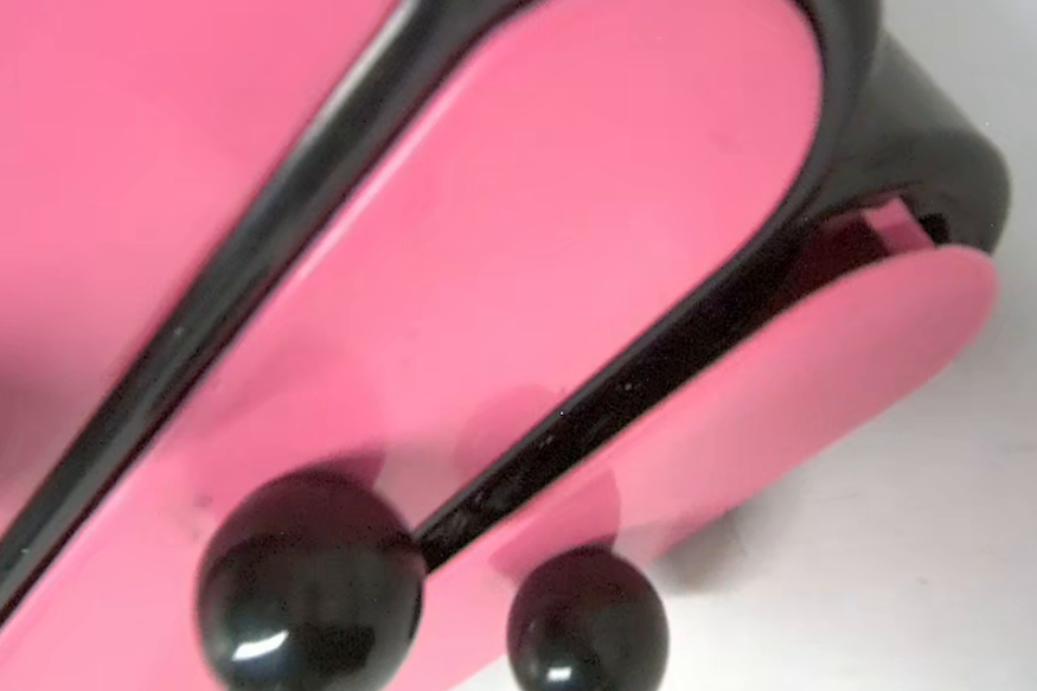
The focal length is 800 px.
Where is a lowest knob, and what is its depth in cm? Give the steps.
Position in the image: (589, 656)
Edges: (513, 670), (663, 610)
Apparent size = sqrt((663 - 513)^2 + (670 - 610)^2) = 162 px
Physical size: about 2.6 cm
Distance = focal length * physical size / apparent size = 800 * 2.6 / 162 = 12.8 cm
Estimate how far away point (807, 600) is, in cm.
15.6
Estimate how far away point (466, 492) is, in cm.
11.7
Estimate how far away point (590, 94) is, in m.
0.064
